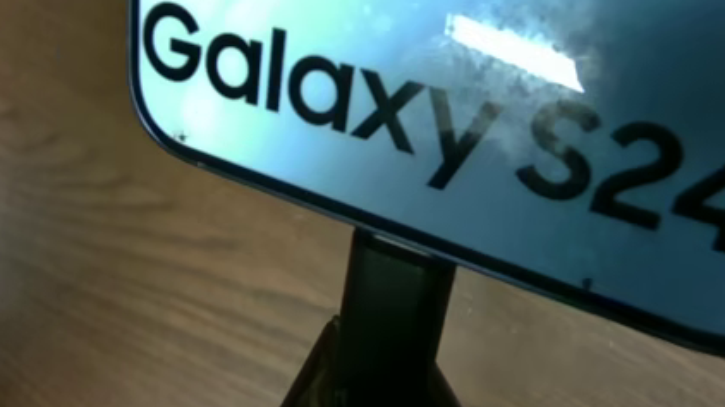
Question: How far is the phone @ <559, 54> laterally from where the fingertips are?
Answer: For the phone @ <559, 54>: 15 millimetres right.

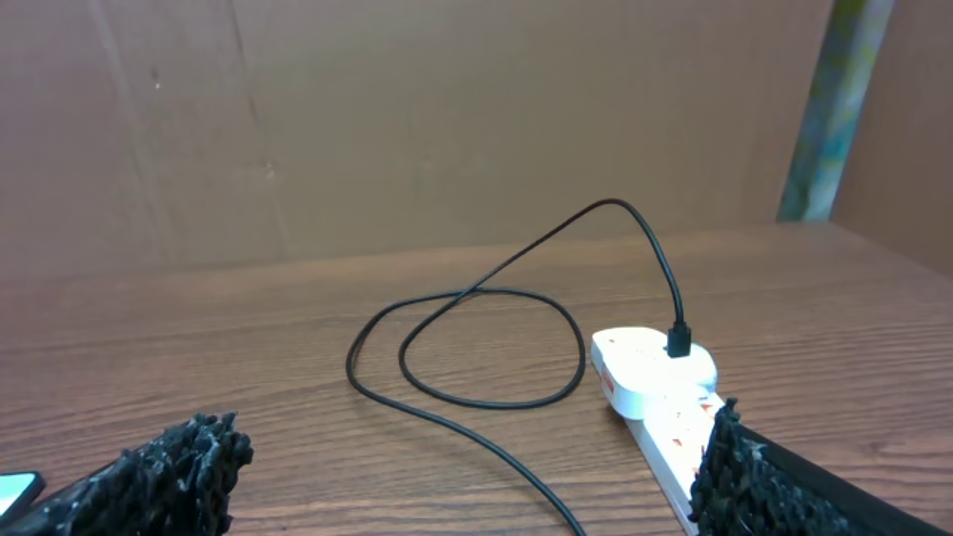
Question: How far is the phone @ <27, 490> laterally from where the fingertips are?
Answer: For the phone @ <27, 490>: 283 millimetres left.

